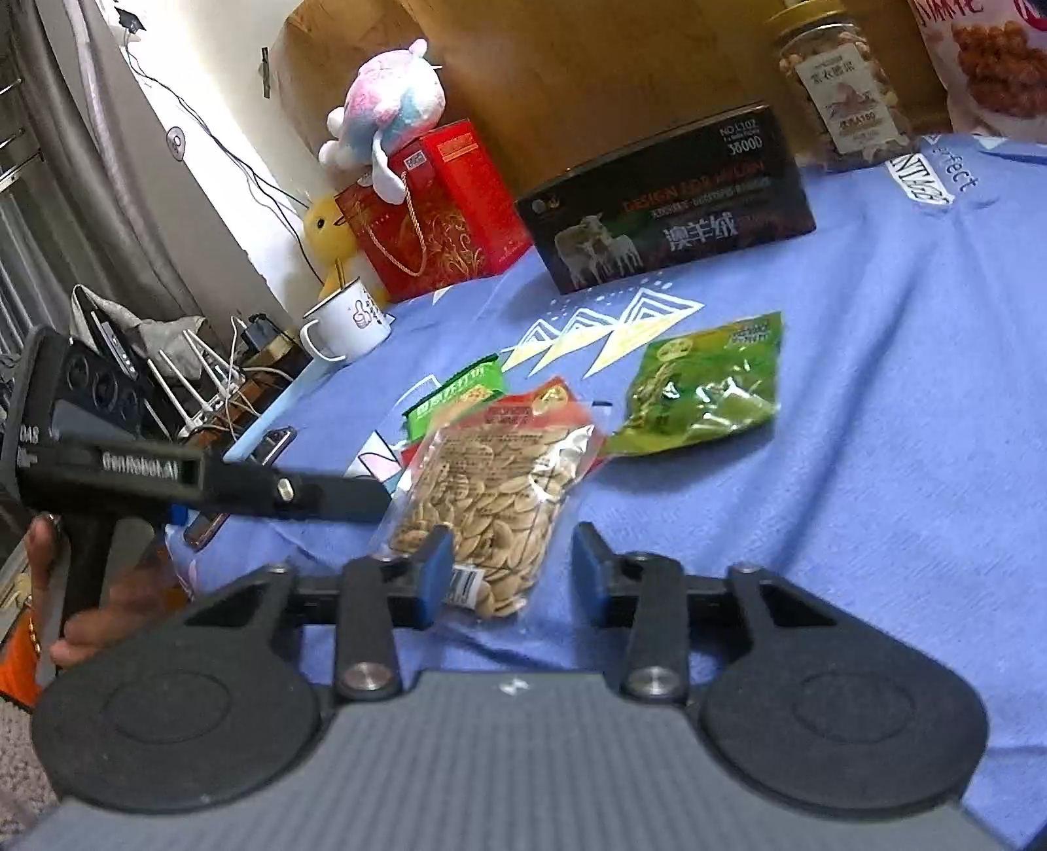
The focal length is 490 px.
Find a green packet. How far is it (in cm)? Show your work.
Position in the image: (481, 382)
Edge pixels: (406, 421), (501, 371)
Apparent span = √((501 - 406)² + (421 - 371)²) = 107 px
Actual span ≈ 6.3 cm
Distance from the camera = focal length × actual span / apparent span = 490 × 6.3 / 107 = 28.9 cm
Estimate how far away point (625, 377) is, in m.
0.233
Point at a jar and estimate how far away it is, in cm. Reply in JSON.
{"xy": [845, 93], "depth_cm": 25.8}
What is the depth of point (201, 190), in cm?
70.8
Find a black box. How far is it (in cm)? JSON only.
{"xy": [718, 184], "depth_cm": 25.8}
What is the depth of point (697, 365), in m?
0.187
